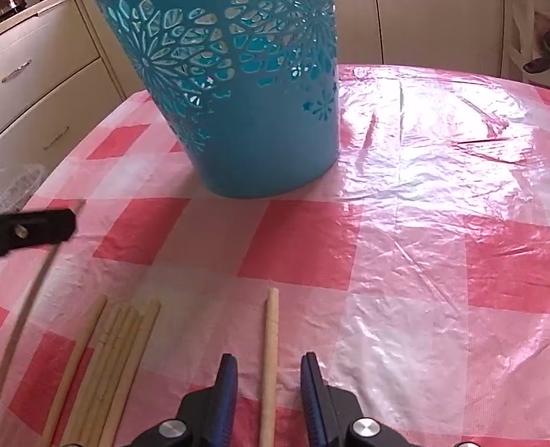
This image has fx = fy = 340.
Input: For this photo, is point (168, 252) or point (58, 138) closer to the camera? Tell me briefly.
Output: Out of point (168, 252) and point (58, 138), closest to the camera is point (168, 252).
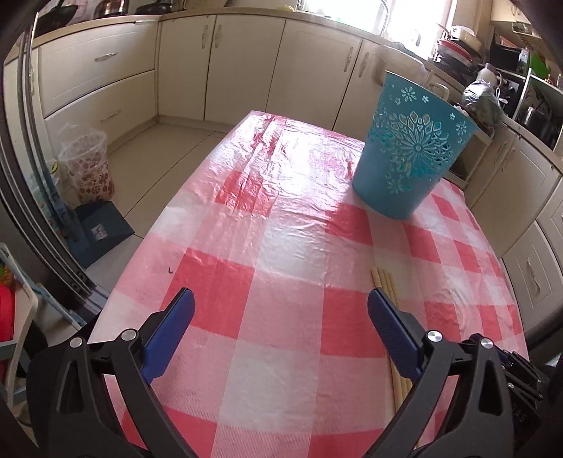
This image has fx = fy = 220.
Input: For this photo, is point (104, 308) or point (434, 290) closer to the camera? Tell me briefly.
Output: Out of point (104, 308) and point (434, 290), closest to the camera is point (104, 308).
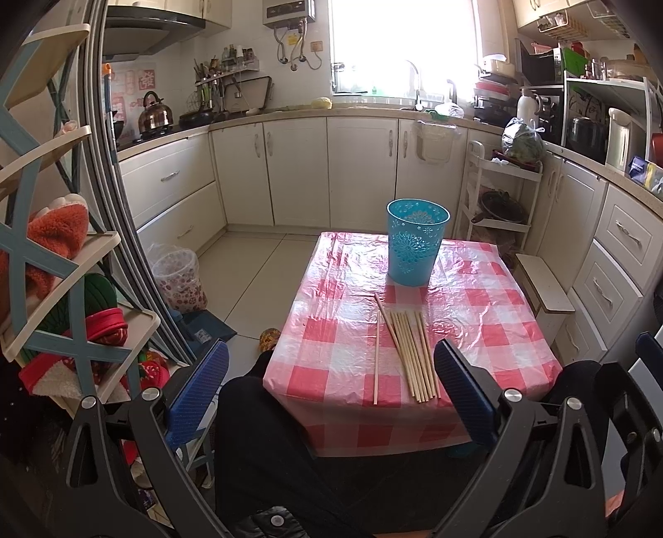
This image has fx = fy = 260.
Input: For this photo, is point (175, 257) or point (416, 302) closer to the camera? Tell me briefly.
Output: Out of point (175, 257) and point (416, 302), closest to the camera is point (416, 302).
